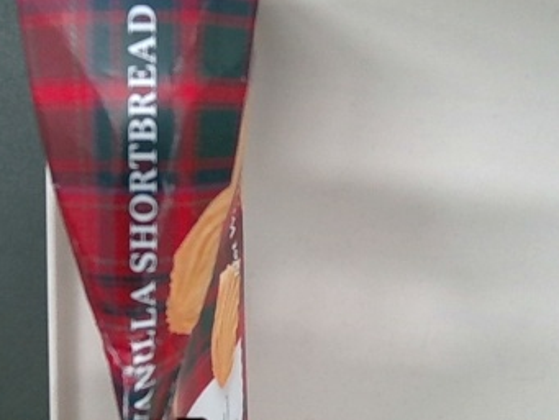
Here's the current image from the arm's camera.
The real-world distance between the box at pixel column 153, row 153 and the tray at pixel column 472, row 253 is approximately nineteen centimetres.
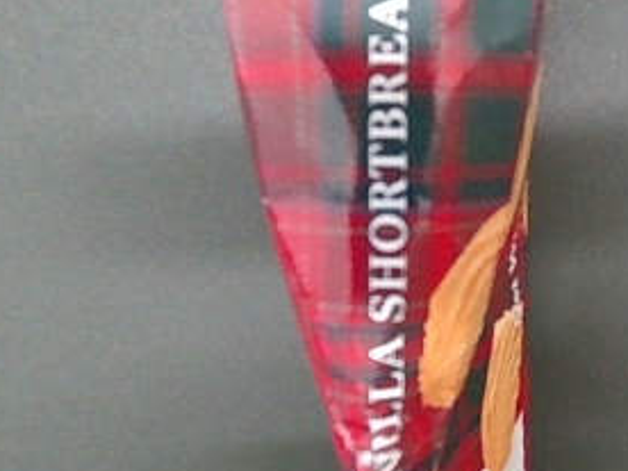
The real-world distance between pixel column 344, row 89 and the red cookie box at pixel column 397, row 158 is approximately one centimetre.
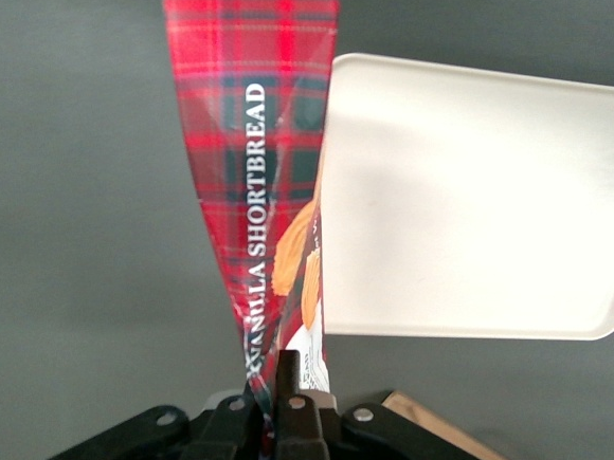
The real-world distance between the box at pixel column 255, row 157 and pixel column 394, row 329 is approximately thirty-eight centimetres.
